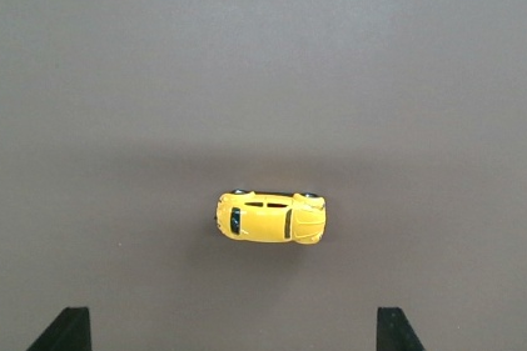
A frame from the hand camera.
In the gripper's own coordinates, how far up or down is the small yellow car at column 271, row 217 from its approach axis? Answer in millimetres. Down by 40 millimetres.
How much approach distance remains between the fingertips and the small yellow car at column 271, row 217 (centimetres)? 28.0 centimetres.
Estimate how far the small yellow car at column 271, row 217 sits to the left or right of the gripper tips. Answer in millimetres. Right by 15 millimetres.
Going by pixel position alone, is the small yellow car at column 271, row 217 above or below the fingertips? Above.
